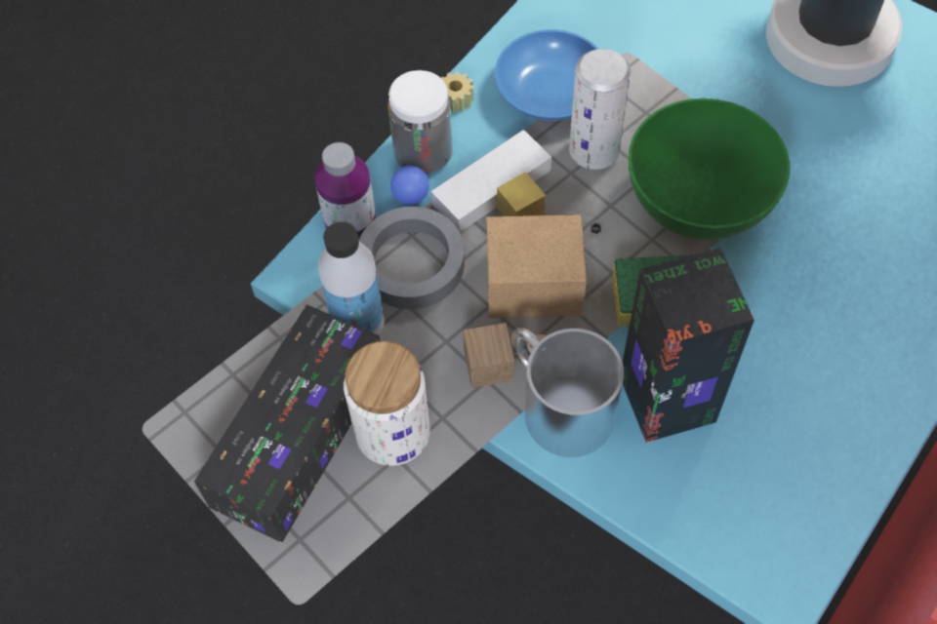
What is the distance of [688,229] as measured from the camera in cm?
117.8

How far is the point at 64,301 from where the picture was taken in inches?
80.07

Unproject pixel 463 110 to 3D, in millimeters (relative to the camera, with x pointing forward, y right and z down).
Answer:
(1327, -6, -217)

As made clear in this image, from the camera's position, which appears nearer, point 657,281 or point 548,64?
point 657,281

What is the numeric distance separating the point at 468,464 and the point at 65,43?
3.754 feet

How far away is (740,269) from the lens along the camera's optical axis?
1224 mm

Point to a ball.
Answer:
(409, 185)

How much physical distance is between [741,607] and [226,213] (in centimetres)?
131.1

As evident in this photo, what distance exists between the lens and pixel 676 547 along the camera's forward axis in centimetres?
108.4

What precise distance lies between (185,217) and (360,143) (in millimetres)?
332

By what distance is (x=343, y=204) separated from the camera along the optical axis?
119.3cm

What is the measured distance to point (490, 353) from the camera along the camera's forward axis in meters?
1.14

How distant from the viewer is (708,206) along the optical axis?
4.123 ft

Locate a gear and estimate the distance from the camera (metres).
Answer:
(459, 91), 1.315 metres

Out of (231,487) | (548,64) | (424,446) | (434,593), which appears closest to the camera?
(231,487)

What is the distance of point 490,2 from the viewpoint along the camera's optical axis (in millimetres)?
2341

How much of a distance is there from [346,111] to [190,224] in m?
0.35

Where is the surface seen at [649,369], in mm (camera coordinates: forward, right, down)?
(1050, 155, 49)

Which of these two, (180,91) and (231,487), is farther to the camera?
(180,91)
